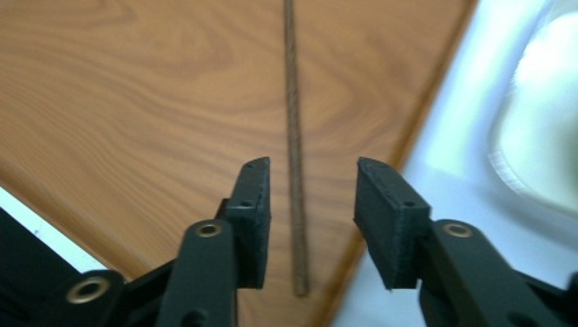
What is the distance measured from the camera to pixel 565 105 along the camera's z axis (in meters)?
0.16

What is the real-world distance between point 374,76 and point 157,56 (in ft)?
0.49

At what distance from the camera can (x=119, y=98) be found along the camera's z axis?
19.7 cm

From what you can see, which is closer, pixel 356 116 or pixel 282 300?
pixel 282 300

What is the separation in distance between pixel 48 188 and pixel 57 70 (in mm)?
97

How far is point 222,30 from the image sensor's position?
21.0 centimetres

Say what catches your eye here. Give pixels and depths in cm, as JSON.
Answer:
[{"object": "chopstick", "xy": [293, 136], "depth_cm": 16.7}]

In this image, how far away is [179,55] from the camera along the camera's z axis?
0.21m

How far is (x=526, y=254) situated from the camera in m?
0.13

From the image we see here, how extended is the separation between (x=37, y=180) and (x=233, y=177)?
12.5 cm

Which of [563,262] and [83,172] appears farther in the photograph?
[83,172]

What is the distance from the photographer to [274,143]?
16.8cm

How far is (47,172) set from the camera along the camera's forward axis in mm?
181

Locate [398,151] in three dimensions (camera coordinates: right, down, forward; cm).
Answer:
(5.8, -0.6, 15.6)

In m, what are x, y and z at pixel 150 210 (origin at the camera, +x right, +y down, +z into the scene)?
(-0.075, 0.026, 0.162)

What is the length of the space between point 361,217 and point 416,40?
0.14 meters

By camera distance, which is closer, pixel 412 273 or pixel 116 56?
pixel 412 273

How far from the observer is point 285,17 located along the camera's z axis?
0.679ft
